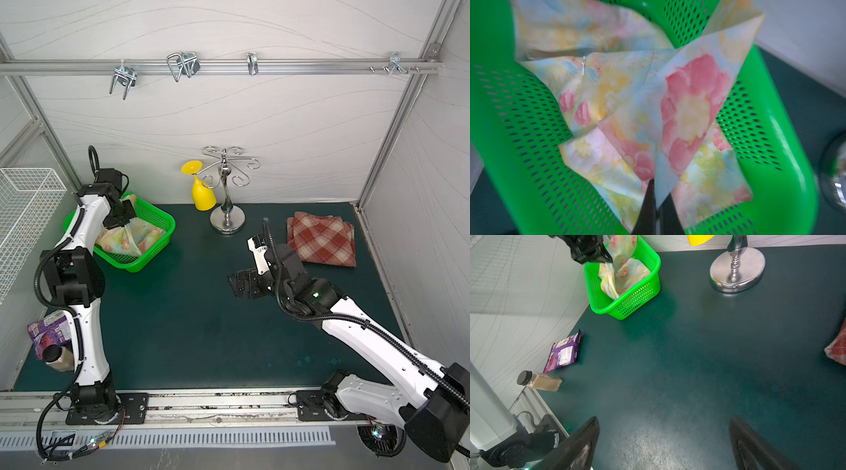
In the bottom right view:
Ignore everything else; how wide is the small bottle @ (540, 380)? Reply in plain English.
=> 5.1 cm
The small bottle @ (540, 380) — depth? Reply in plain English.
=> About 43.3 cm from the camera.
